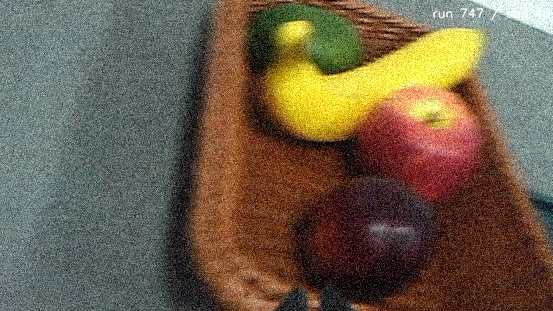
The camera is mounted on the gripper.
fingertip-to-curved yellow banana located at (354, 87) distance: 0.301 m.
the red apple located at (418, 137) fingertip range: 0.257 m.
